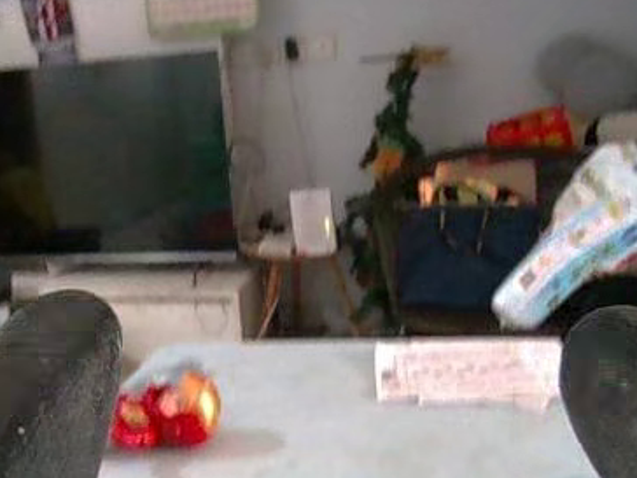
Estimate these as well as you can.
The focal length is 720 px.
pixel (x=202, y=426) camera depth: 94.2 centimetres
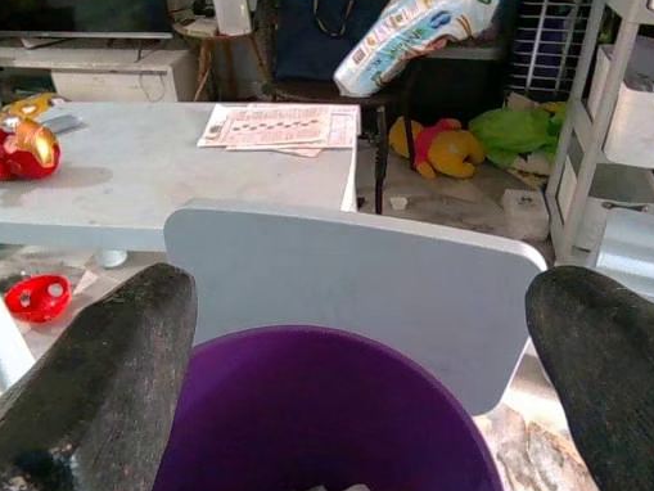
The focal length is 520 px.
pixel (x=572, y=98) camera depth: 147.1 centimetres
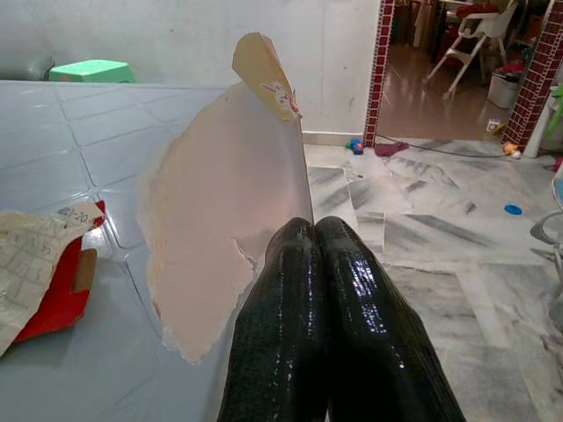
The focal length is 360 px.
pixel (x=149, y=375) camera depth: 18.5 centimetres
